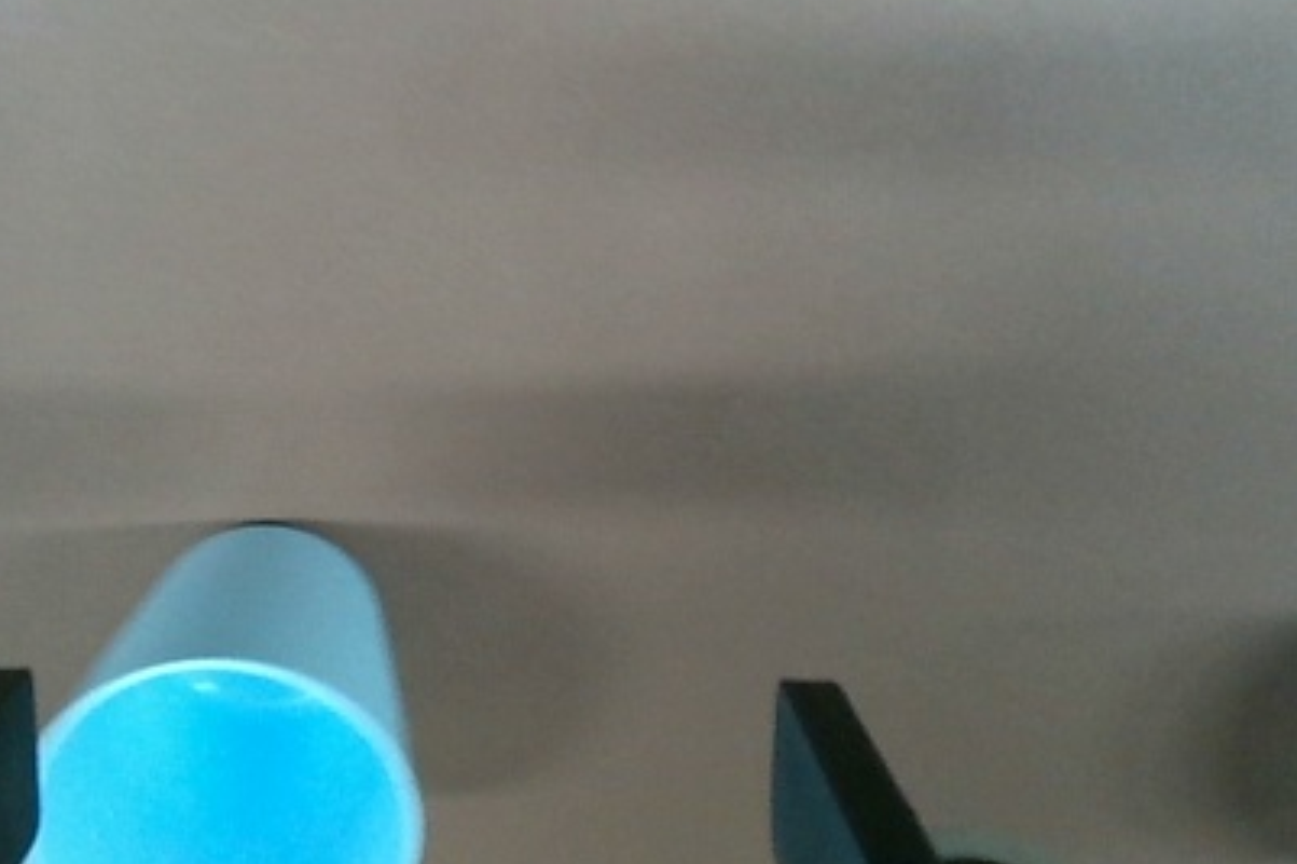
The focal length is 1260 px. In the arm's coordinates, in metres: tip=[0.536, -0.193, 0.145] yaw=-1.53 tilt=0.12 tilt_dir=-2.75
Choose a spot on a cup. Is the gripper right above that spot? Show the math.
Cup: pixel (228, 849)
Spot straight below the gripper: (417, 401)
Error right in the image ≈ -0.045 m
Error up in the image ≈ -0.090 m
Image right, in the arm's axes = (cos(yaw), sin(yaw)) = (cos(-1.53), sin(-1.53)) = (0.041, -0.999)
Image up, in the arm's axes = (-sin(yaw), cos(yaw)) = (0.999, 0.041)
Move = error right * image right + error up * image up = -0.045 * (0.041, -0.999) + (-0.090) * (0.999, 0.041) = (-0.092, 0.041) m
New position = tip + move = (0.536, -0.193) + (-0.092, 0.041) = (0.444, -0.152) m
Length of the move = sqrt((-0.092)^2 + 0.041^2) = 0.101 m
Lined up (within 0.02 m)? 0.101 >= 0.02, so no
